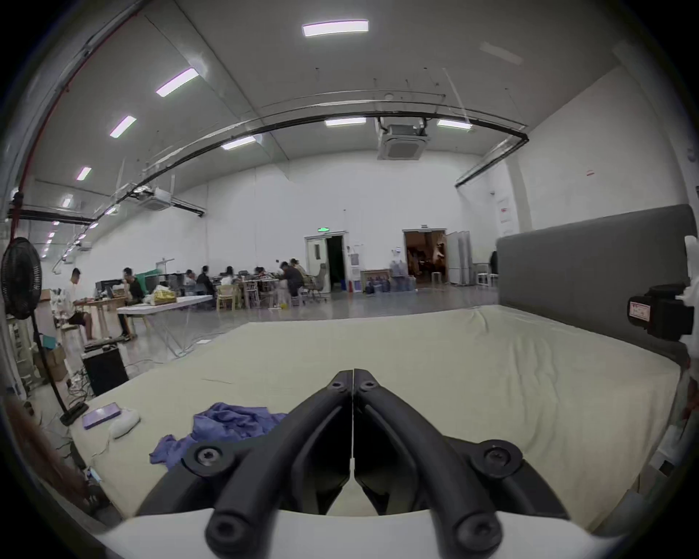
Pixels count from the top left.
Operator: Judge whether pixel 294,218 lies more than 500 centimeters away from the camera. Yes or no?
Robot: yes
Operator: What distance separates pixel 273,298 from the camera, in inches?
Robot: 204.1 inches
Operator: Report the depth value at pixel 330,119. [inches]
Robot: 126.7 inches
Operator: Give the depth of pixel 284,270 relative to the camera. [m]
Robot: 4.713 meters
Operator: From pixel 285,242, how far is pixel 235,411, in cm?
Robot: 738.2 centimeters
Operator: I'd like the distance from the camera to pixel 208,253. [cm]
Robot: 729.6 centimeters
